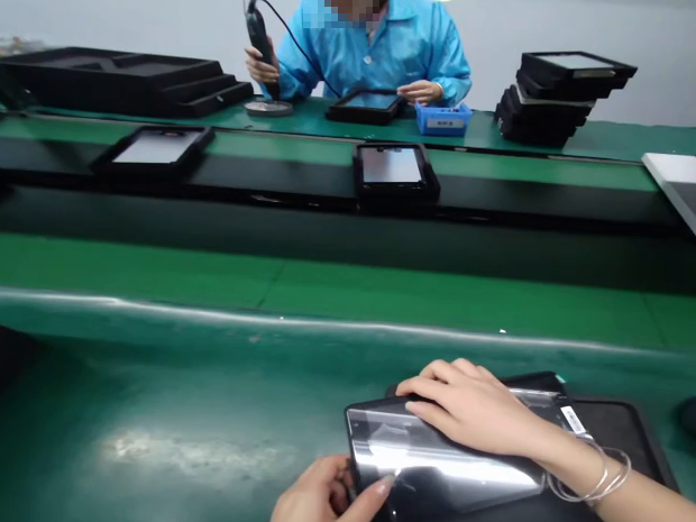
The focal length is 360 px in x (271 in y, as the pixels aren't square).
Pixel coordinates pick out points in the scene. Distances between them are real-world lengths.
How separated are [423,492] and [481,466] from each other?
0.054 metres

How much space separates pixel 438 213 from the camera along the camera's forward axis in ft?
2.064

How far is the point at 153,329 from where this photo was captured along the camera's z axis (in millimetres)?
439

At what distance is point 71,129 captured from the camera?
97.9cm

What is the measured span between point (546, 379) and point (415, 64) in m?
1.124

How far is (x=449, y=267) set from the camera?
512 mm

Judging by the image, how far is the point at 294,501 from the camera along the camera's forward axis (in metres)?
0.228

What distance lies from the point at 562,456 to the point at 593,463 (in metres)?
0.022

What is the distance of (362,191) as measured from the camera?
67.8cm

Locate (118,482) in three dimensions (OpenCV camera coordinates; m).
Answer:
(-0.196, 0.253, 0.314)

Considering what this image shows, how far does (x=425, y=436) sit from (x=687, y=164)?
0.918 meters

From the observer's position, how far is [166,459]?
1.052 ft

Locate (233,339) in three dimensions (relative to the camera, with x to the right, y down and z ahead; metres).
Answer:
(-0.125, 0.118, 0.419)

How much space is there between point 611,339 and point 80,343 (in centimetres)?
60.3

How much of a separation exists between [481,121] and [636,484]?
1.109 m

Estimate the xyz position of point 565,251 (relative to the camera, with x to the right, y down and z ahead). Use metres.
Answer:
(0.345, -0.023, 0.523)

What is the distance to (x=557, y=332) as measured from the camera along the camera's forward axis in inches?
15.06

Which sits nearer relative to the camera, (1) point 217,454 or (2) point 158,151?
(1) point 217,454

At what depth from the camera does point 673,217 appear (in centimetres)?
57.9
